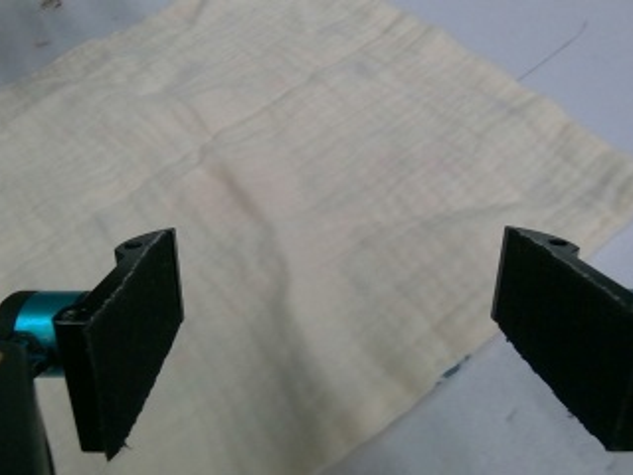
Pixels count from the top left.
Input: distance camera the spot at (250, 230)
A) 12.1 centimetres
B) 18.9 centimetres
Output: B) 18.9 centimetres
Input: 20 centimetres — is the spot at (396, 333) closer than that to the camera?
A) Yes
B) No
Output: A) Yes
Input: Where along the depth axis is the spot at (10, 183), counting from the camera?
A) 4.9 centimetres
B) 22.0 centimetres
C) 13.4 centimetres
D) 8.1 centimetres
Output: B) 22.0 centimetres
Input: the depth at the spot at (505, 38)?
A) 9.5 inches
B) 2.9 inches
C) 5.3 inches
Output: A) 9.5 inches
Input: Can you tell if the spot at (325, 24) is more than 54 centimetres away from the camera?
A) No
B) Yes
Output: A) No
